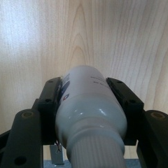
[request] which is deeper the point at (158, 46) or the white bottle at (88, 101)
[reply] point at (158, 46)
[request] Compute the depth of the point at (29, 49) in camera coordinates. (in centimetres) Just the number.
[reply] 17.9
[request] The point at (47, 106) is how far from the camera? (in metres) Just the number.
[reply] 0.073
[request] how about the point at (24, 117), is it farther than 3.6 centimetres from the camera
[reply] Yes
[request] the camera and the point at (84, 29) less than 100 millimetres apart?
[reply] No
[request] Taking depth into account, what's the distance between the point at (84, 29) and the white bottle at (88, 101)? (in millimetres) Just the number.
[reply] 131
